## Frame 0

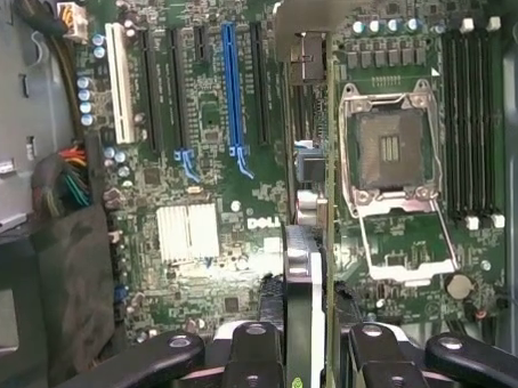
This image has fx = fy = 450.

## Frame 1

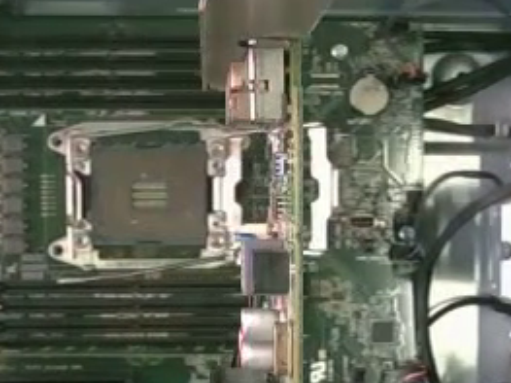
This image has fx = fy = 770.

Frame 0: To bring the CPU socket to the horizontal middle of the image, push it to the left.
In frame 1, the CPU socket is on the left.
